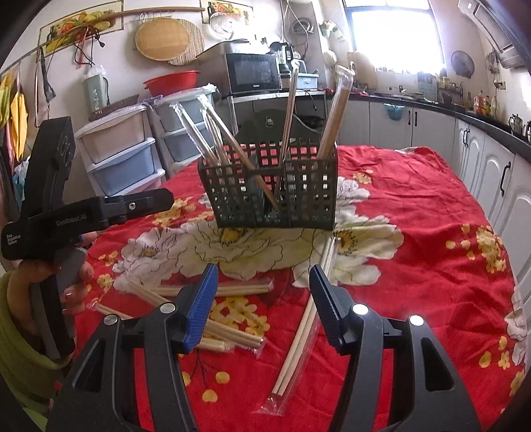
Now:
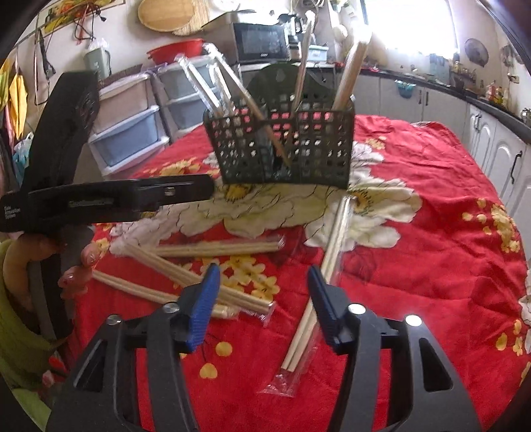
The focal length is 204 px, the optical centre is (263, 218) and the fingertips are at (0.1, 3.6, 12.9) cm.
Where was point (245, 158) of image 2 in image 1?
[238, 203]
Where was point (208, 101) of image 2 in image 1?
[202, 148]
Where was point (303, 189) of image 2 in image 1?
[291, 233]
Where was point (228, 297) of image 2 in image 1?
[224, 334]
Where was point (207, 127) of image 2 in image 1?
[202, 173]
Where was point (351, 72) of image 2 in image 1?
[335, 116]
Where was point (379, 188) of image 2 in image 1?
[363, 227]
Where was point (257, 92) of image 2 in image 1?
[249, 136]
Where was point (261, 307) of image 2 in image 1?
[253, 342]
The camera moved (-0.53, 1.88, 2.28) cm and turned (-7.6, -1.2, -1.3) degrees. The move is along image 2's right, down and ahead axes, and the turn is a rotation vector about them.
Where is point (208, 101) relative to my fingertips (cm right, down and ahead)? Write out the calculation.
Same point in image 1: (202, 148)
Lens distortion: too large to triangulate
Depth ≈ 22.3 cm
Right of the camera ≈ -7.0 cm
Down from the camera ≈ -15.0 cm
Offset = (right, down, depth) - fingertips = (-7.0, -15.0, 22.3) - (0.1, 3.6, 12.9) = (-7.1, -18.6, 9.4) cm
Between the fingers? no
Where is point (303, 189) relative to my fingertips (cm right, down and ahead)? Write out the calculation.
Same point in image 1: (291, 233)
Lens distortion: small
Corrected for the turn = (291, 233) rotated by (7.6, 1.2, 1.3) degrees = (295, 207)
Parallax in y = 207 - 189 = 18 px
Pixels from centre = 207 - 218 = -11 px
Depth = (focal length · move down - pixels from centre · move ahead) / parallax = (204 · 1.88 - (-11) · 2.28) / 18 = (383.52 - (-25.08)) / 18 = 408.6 / 18 = 22.7 cm
Right of the camera = (x - centre x) · depth / focal length = (303 - 263) · 22.7 / 204 = 4.5 cm
Down from the camera = (y - centre y) · depth / focal length = (189 - 218) · 22.7 / 204 = -3.2 cm
Offset = (right, down, depth) - fingertips = (4.5, -3.2, 22.7) - (0.1, 3.6, 12.9) = (4.4, -6.8, 9.8) cm
Between the fingers? no
